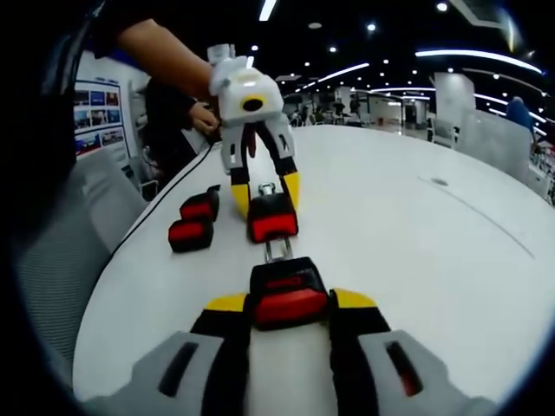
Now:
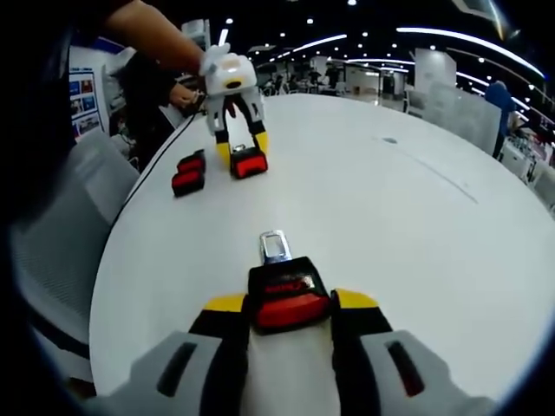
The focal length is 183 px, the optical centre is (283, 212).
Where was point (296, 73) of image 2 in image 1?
[321, 104]
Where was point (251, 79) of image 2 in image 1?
[275, 99]
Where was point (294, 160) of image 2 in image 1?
[333, 213]
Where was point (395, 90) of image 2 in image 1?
[418, 119]
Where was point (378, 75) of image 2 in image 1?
[400, 105]
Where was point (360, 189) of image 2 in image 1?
[423, 261]
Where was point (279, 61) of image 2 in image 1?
[304, 91]
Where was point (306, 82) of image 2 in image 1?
[331, 114]
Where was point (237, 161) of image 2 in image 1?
[256, 215]
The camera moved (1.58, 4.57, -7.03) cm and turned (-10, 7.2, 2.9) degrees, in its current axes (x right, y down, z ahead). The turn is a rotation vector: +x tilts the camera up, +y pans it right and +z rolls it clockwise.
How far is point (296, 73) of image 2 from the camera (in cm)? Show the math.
Same point in image 1: (321, 104)
Lens distortion: too large to triangulate
Depth by eye ~ 465.3 cm
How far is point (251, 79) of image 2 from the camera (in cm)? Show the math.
Same point in image 1: (275, 99)
Lens distortion: too large to triangulate
Depth by eye ~ 21.2 cm
